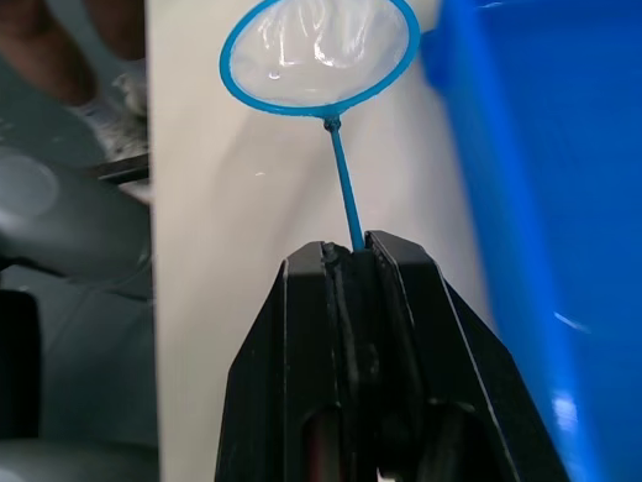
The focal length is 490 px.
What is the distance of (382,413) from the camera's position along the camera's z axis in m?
0.06

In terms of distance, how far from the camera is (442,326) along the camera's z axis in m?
0.07

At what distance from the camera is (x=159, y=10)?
350 mm

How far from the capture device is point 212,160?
30.0 cm

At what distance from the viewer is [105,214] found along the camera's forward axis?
0.45 metres

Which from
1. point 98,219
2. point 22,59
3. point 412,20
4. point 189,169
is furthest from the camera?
point 22,59

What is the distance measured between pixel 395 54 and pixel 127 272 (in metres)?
0.40

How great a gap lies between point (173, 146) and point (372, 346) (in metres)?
0.27

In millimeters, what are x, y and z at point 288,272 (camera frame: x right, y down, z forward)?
(-5, 5, 73)

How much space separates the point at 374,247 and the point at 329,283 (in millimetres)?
15

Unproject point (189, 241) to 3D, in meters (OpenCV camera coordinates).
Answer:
(-0.077, 0.000, 0.281)

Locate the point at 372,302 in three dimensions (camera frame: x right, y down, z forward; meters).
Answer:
(0.008, 0.009, 0.073)

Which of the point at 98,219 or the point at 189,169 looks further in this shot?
the point at 98,219

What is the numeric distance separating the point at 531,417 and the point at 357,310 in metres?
0.03

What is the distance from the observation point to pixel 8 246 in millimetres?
388

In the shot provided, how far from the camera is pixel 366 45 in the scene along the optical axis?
0.610 ft

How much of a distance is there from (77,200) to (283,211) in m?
0.24

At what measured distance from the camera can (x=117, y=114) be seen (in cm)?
108.9

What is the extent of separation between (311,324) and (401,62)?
0.14 m

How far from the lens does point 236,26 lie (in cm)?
19.7

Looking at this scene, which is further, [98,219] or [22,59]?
[22,59]

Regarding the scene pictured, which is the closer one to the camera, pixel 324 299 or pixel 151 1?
pixel 324 299

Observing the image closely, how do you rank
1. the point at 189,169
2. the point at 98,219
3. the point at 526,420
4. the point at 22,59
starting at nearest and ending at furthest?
the point at 526,420
the point at 189,169
the point at 98,219
the point at 22,59
